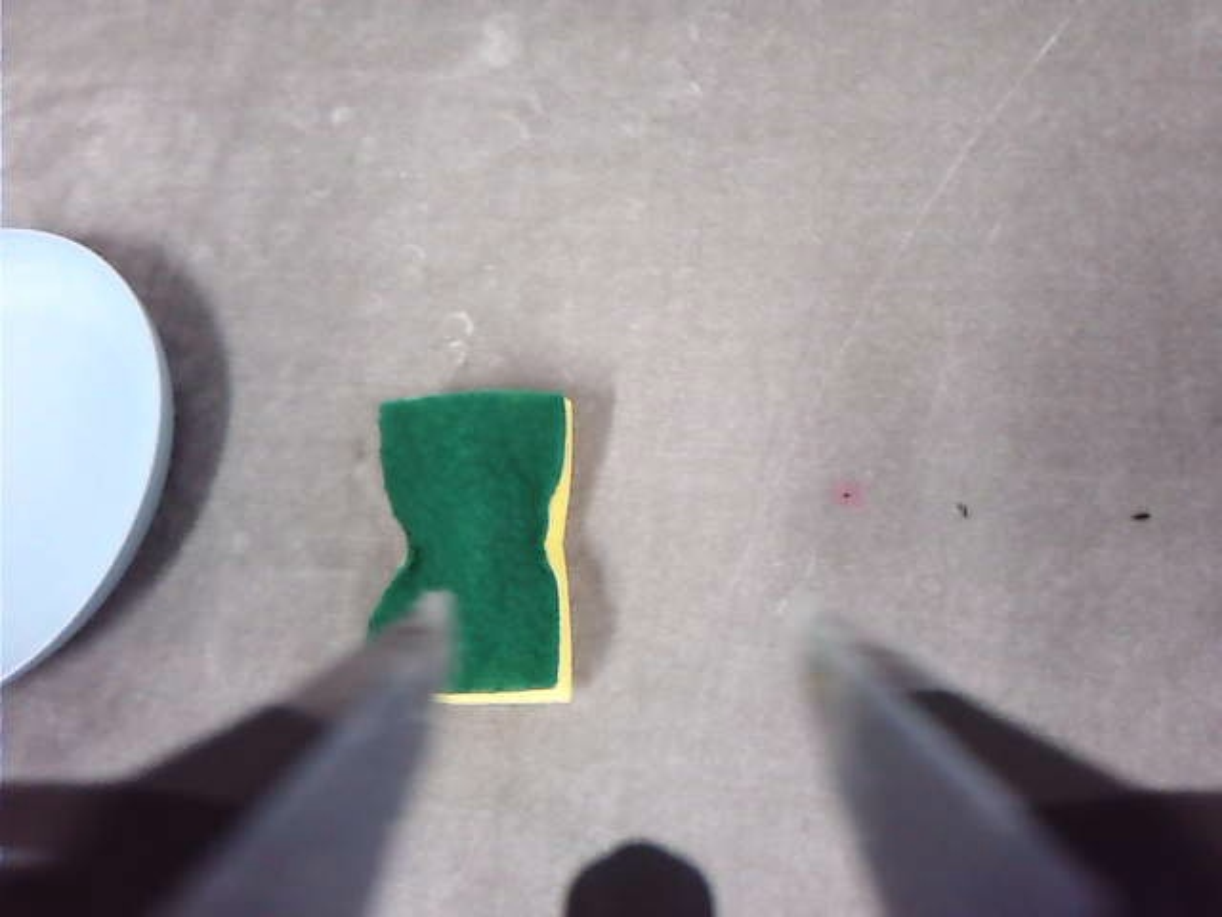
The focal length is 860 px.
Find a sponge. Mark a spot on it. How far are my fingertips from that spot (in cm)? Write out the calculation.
Where the fingertips would meet: at (625, 622), depth ≈ 13.4 cm
Sponge: at (478, 463), depth ≈ 28.8 cm
Ahead = object depth − fingertip depth = 28.8 − 13.4 = 15.4 cm
Right of the fingertips ≈ -4.9 cm
Down from the fingertips ≈ -2.3 cm
Distance = √(ahead² + right² + down²) = √(15.4² + (-4.9)² + (-2.3)²) = 16.3 cm
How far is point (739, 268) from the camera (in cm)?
32.8
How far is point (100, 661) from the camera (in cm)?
33.3
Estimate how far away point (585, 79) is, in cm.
36.5
